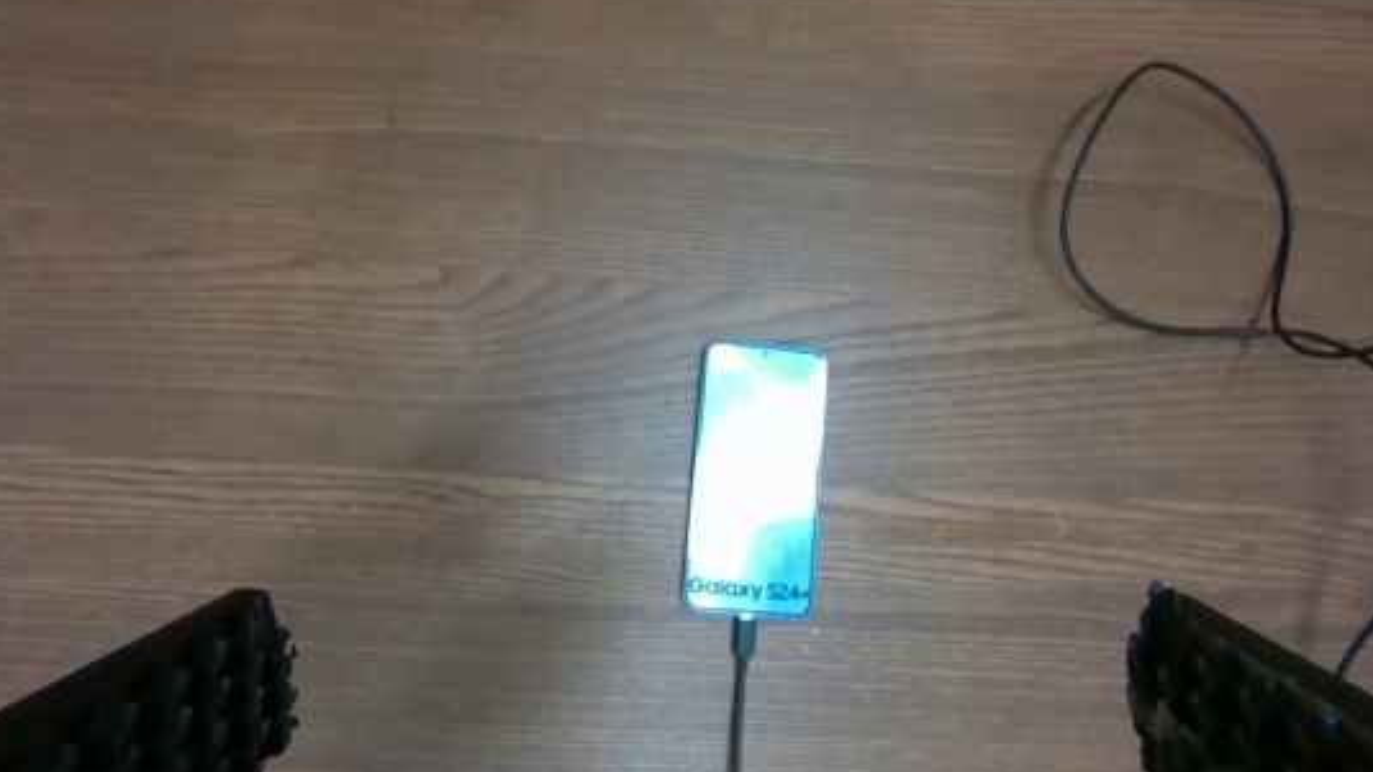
What is the 3D position of the phone relative to the camera, given as x, y, z in meters with axes x right, y down, z forward?
(0.040, 0.074, 0.495)

